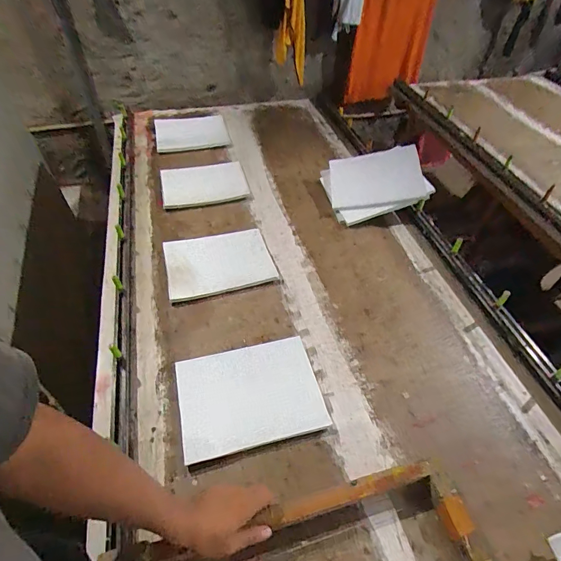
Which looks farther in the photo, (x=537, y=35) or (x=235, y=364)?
(x=537, y=35)

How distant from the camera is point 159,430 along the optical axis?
681 mm

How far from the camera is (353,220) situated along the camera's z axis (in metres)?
1.053

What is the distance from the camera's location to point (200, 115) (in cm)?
134.9

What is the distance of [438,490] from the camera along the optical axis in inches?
23.24

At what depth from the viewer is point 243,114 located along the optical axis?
1332mm

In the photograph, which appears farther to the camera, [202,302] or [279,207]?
[279,207]

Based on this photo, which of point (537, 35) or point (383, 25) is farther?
point (537, 35)

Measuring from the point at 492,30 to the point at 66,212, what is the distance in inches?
99.14

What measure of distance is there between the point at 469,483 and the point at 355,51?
193.8cm

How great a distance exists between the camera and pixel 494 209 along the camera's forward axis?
1407 mm

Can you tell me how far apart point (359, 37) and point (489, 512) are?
1921 mm

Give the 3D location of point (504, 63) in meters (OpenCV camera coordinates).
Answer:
(1.341, -1.300, 2.218)

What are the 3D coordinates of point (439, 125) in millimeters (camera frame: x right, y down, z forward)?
(679, -666, 1584)

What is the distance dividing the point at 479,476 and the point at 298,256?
60.1 centimetres

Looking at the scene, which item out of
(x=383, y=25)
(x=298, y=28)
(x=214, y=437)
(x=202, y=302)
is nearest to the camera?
(x=214, y=437)

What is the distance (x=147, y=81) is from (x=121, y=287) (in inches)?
51.75

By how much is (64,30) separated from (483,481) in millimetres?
1959

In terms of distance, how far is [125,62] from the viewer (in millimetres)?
1630

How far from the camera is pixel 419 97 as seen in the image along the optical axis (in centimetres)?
153.8

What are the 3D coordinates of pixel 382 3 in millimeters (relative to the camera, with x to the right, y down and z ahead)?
(480, -1297, 1734)

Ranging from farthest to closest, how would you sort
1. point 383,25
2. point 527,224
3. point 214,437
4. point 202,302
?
point 383,25 > point 527,224 > point 202,302 > point 214,437

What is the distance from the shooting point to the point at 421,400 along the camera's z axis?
0.733m
